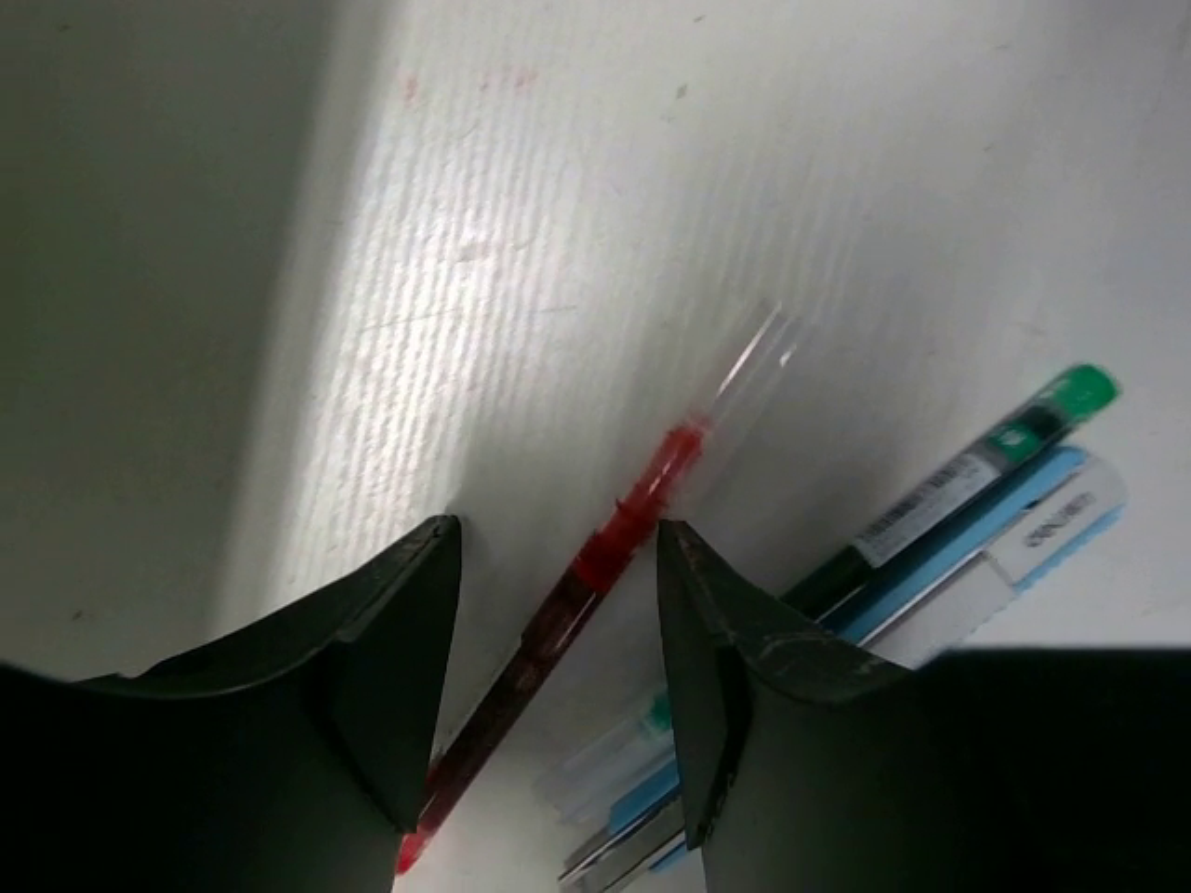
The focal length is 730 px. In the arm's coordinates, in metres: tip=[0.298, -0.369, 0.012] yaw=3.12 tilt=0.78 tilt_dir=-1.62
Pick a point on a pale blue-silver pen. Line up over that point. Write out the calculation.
Pale blue-silver pen: at (1015, 540)
Spot straight below the gripper: (555, 534)
Error right in the image ≈ 0.091 m
Error up in the image ≈ 0.000 m
Image right, in the arm's axes = (cos(yaw), sin(yaw)) = (cos(3.12), sin(3.12)) = (-1.000, 0.022)
Image up, in the arm's axes = (-sin(yaw), cos(yaw)) = (-0.022, -1.000)
Move = error right * image right + error up * image up = 0.091 * (-1.000, 0.022) + 0.000 * (-0.022, -1.000) = (-0.091, 0.002) m
Target = tip + move = (0.298, -0.369) + (-0.091, 0.002) = (0.207, -0.367) m
Length of the move = sqrt((-0.091)^2 + 0.002^2) = 0.091 m
Lined up to begin with (within 0.02 m)? 0.091 >= 0.02, so no
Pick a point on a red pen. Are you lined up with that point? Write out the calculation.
Red pen: at (615, 540)
Spot straight below the gripper: (555, 534)
Error right in the image ≈ 0.012 m
Error up in the image ≈ -0.002 m
Image right, in the arm's axes = (cos(yaw), sin(yaw)) = (cos(3.12), sin(3.12)) = (-1.000, 0.022)
Image up, in the arm's axes = (-sin(yaw), cos(yaw)) = (-0.022, -1.000)
Move = error right * image right + error up * image up = 0.012 * (-1.000, 0.022) + (-0.002) * (-0.022, -1.000) = (-0.012, 0.002) m
Target = tip + move = (0.298, -0.369) + (-0.012, 0.002) = (0.286, -0.367) m
Length of the move = sqrt((-0.012)^2 + 0.002^2) = 0.012 m
Lined up (within 0.02 m)? 0.012 < 0.02, so yes
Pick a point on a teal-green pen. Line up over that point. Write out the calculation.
Teal-green pen: at (968, 467)
Spot straight below the gripper: (555, 534)
Error right in the image ≈ 0.083 m
Error up in the image ≈ 0.014 m
Image right, in the arm's axes = (cos(yaw), sin(yaw)) = (cos(3.12), sin(3.12)) = (-1.000, 0.022)
Image up, in the arm's axes = (-sin(yaw), cos(yaw)) = (-0.022, -1.000)
Move = error right * image right + error up * image up = 0.083 * (-1.000, 0.022) + 0.014 * (-0.022, -1.000) = (-0.083, -0.012) m
Target = tip + move = (0.298, -0.369) + (-0.083, -0.012) = (0.215, -0.381) m
Length of the move = sqrt((-0.083)^2 + (-0.012)^2) = 0.084 m
Lined up to begin with (within 0.02 m)? 0.084 >= 0.02, so no
